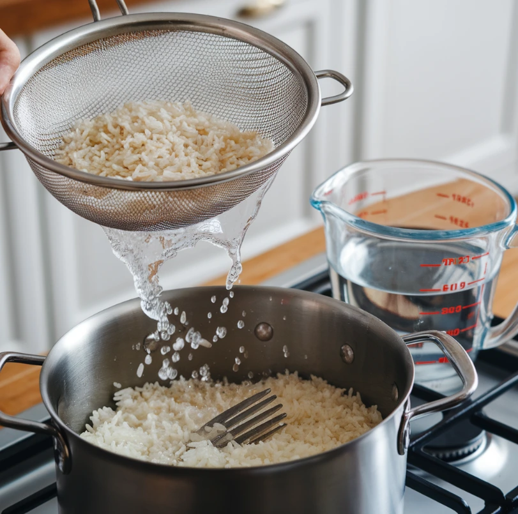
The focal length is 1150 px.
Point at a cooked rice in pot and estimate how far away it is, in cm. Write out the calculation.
Position in the image: (201, 401)
Edge pixels: (86, 426), (380, 416)
Apparent size = √((380 - 86)² + (426 - 416)²) = 294 px
Physical size ≈ 20.4 cm
Depth = focal length × physical size / apparent size = 1150 × 20.4 / 294 = 79.8 cm
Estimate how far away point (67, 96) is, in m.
0.832
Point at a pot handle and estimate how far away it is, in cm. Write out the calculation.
Position in the image: (447, 401)
Edge pixels: (403, 454), (456, 341)
Apparent size = √((456 - 403)² + (454 - 341)²) = 125 px
Physical size ≈ 7.5 cm
Depth = focal length × physical size / apparent size = 1150 × 7.5 / 125 = 69.0 cm
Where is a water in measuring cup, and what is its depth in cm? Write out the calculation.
Position in the image: (419, 292)
Edge pixels: (337, 258), (489, 321)
Apparent size = √((489 - 337)² + (321 - 258)²) = 165 px
Physical size ≈ 12.1 cm
Depth = focal length × physical size / apparent size = 1150 × 12.1 / 165 = 84.3 cm
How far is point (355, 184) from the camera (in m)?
0.927
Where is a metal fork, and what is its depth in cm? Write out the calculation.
Position in the image: (248, 426)
Edge pixels: (199, 435), (281, 407)
Apparent size = √((281 - 199)² + (435 - 407)²) = 87 px
Physical size ≈ 5.9 cm
Depth = focal length × physical size / apparent size = 1150 × 5.9 / 87 = 78.0 cm
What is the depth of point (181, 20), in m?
0.837
